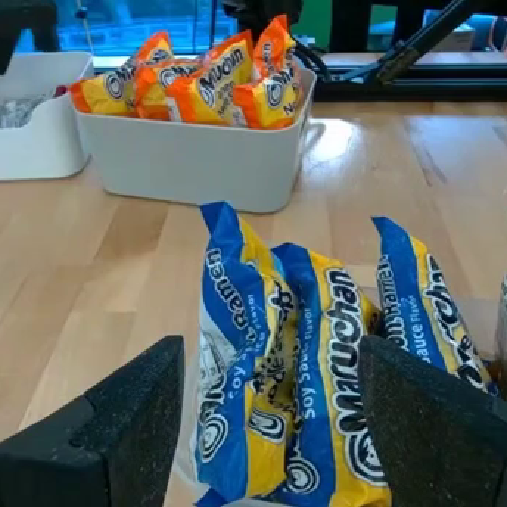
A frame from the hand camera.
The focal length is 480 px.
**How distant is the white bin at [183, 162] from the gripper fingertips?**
30.9 cm.

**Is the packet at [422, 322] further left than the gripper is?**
No.

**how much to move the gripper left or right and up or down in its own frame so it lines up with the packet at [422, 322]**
Right by 6.8 cm; down by 2.9 cm.

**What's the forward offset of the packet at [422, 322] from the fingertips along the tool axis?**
7.6 cm.

